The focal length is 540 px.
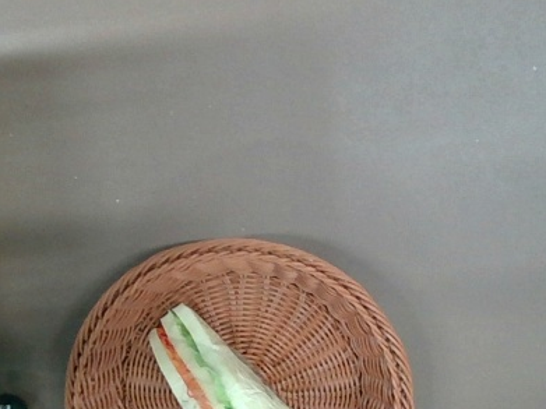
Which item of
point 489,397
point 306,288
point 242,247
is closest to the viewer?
point 242,247

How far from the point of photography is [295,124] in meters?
0.47

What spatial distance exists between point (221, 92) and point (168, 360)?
0.758 ft

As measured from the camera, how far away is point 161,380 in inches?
18.87

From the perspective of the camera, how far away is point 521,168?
1.565 ft

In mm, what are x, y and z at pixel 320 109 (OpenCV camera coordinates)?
(40, -80, 472)

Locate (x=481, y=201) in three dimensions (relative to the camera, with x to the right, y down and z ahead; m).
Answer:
(0.180, -0.001, 0.479)

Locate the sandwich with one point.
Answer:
(219, 391)

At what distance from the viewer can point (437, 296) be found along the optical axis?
48.7 centimetres

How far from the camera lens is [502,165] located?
477 millimetres

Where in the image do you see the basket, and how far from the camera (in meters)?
(356, 330), 0.456 meters

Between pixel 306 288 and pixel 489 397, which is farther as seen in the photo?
pixel 489 397

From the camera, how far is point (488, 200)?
479mm

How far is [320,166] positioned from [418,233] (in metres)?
0.10

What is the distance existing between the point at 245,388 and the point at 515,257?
26.6 centimetres

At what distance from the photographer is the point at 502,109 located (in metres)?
0.47

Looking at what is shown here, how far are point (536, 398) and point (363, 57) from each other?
34.6cm

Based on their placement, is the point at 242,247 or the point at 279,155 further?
the point at 279,155

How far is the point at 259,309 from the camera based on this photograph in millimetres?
472
